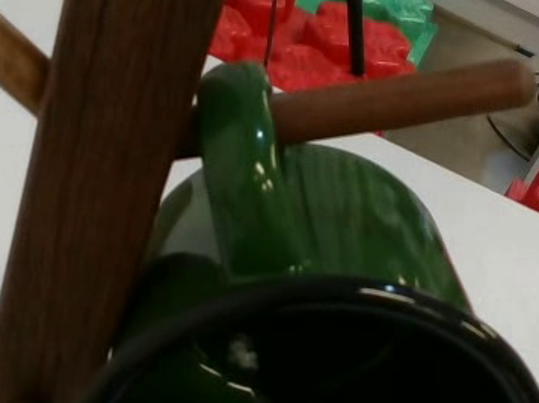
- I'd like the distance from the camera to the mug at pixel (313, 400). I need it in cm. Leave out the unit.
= 24.3
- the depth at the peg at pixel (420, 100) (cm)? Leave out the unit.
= 15.8
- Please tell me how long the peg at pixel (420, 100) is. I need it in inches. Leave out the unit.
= 1.8
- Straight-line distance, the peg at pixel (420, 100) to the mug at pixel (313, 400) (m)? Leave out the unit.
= 0.110
